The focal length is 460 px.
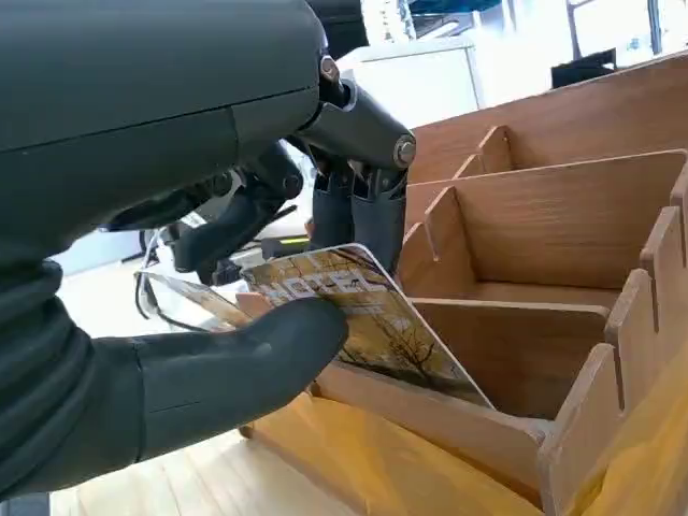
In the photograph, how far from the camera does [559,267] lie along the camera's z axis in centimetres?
19.6

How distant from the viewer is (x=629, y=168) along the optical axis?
0.160 meters

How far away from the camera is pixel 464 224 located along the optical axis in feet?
0.734

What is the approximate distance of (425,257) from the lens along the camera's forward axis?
0.684 feet

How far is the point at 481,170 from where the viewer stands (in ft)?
0.755

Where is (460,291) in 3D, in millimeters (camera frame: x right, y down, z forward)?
(58, 17, 224)

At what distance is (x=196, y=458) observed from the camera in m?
0.271

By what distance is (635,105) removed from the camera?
7.40 inches

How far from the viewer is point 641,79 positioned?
0.183 metres

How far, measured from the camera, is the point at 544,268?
20.1 centimetres
